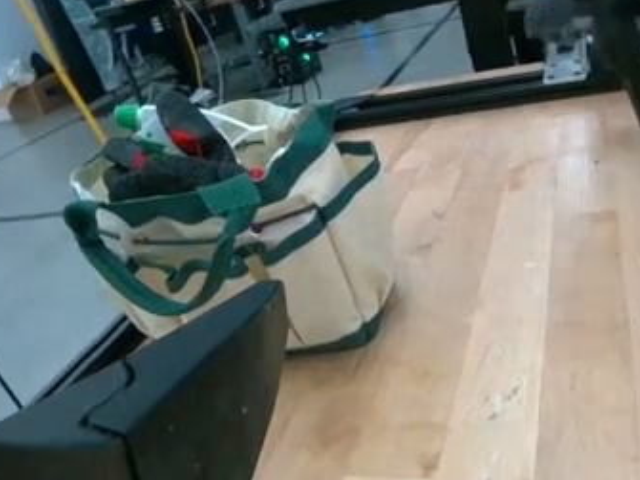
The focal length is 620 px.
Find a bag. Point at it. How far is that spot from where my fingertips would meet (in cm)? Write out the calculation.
Where the fingertips would meet: pixel (463, 298), depth ≈ 11.0 cm
Bag: pixel (293, 228), depth ≈ 32.8 cm
Ahead = object depth - fingertip depth = 32.8 - 11.0 = 21.8 cm
Right of the fingertips ≈ -7.0 cm
Down from the fingertips ≈ 0.1 cm
Total distance = sqrt(ahead^2 + right^2 + down^2) = sqrt(21.8^2 + (-7.0)^2 + 0.1^2) = 22.9 cm
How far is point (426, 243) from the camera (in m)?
0.496
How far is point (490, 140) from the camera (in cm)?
66.9
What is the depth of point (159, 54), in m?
4.535
